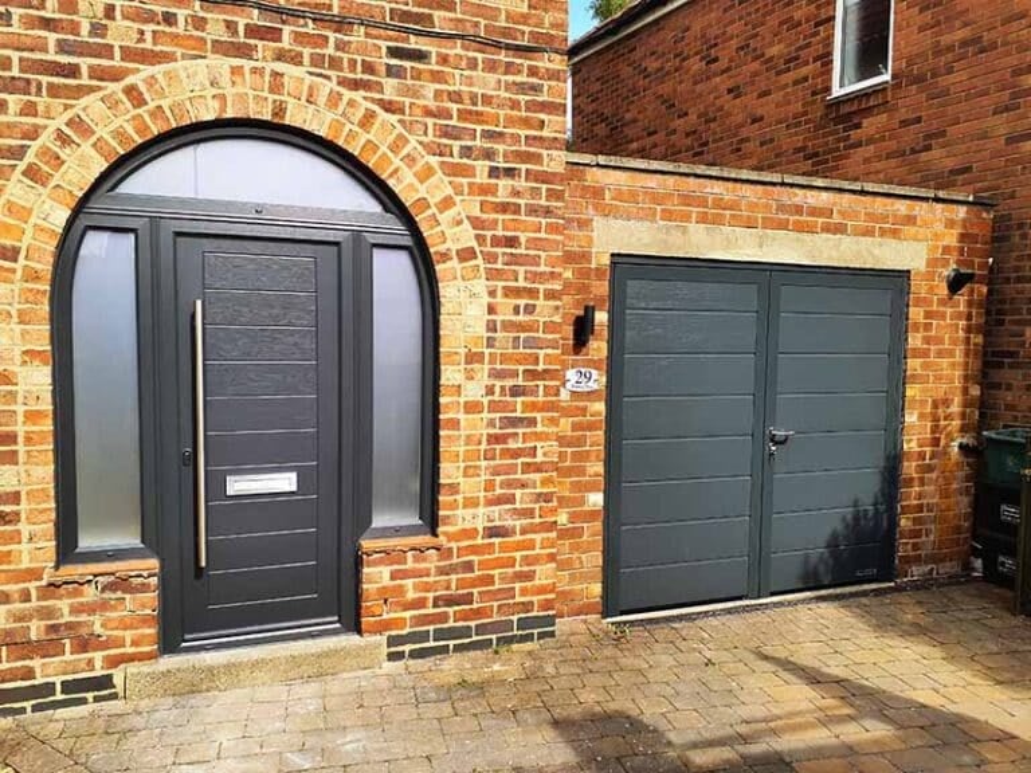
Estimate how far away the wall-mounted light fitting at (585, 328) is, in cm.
449.4
